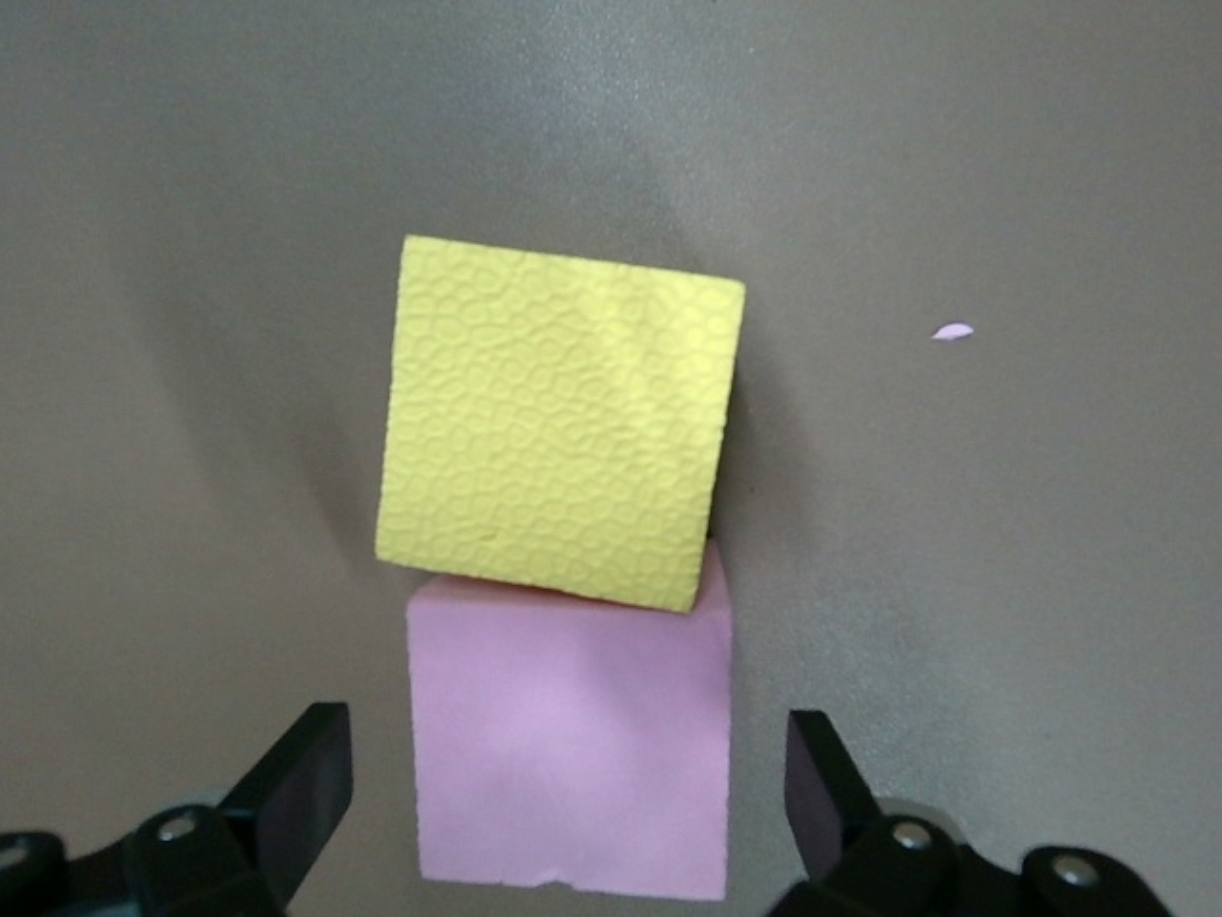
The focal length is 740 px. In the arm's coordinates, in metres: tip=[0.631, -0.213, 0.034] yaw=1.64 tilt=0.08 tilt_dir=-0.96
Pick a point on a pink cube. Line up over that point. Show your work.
Pink cube: pixel (573, 742)
Going straight down, the gripper lands at: (570, 746)
Offset right in the picture ≈ 0.004 m
Offset up in the picture ≈ 0.011 m
Picture right, in the arm's axes = (cos(yaw), sin(yaw)) = (cos(1.64), sin(1.64)) = (-0.069, 0.998)
Picture up, in the arm's axes = (-sin(yaw), cos(yaw)) = (-0.998, -0.069)
Move = offset right * picture right + offset up * picture up = 0.004 * (-0.069, 0.998) + 0.011 * (-0.998, -0.069) = (-0.011, 0.003) m
New position = tip + move = (0.631, -0.213) + (-0.011, 0.003) = (0.620, -0.210) m
Length of the move = sqrt((-0.011)^2 + 0.003^2) = 0.011 m
Already lined up (within 0.02 m)? 0.011 < 0.02, so yes
